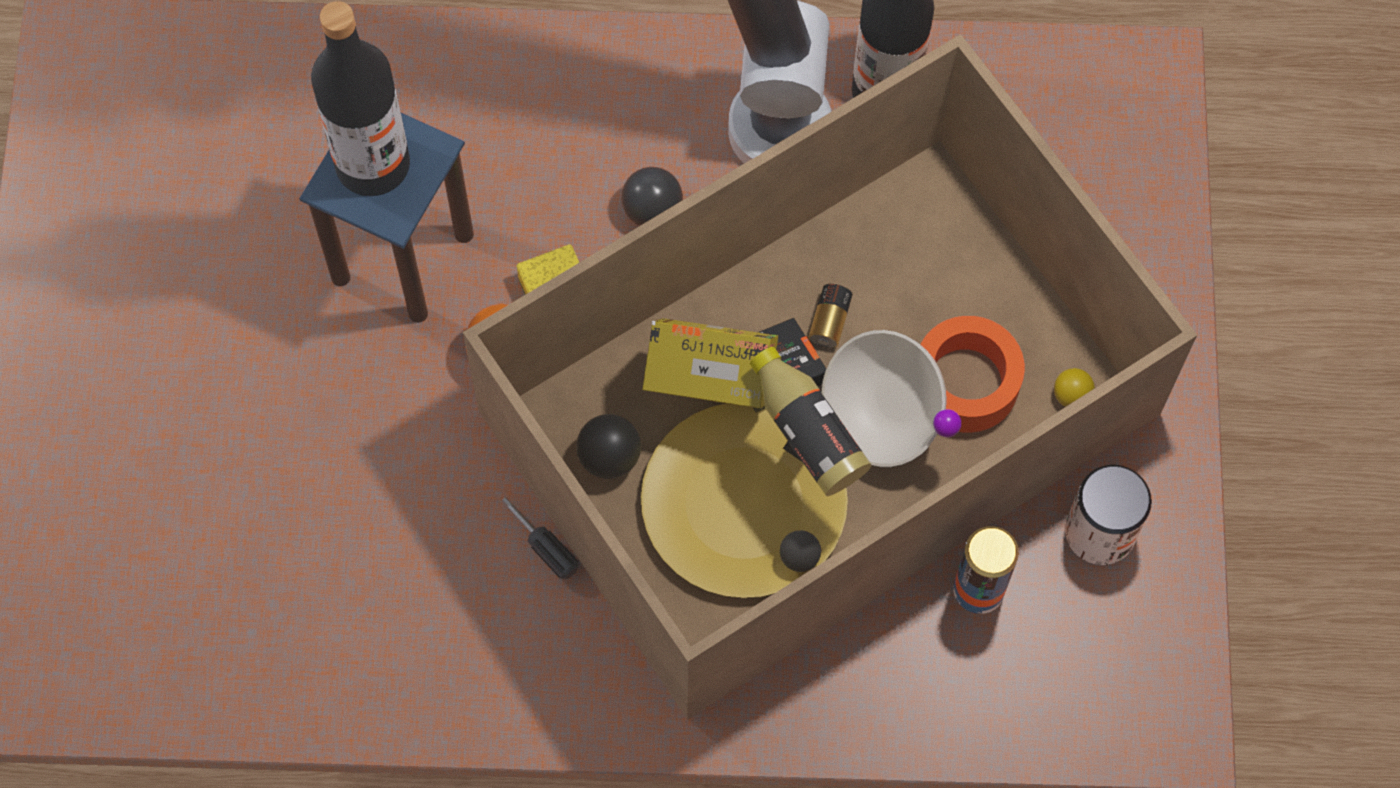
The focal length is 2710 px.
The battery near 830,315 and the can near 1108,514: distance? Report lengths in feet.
1.2ft.

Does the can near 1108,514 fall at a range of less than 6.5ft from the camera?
No.

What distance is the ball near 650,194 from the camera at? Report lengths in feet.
9.5ft.

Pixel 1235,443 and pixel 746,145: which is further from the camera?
Pixel 1235,443.

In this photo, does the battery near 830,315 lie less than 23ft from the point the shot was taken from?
Yes.

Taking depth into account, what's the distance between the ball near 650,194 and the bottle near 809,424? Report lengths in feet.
1.2ft.

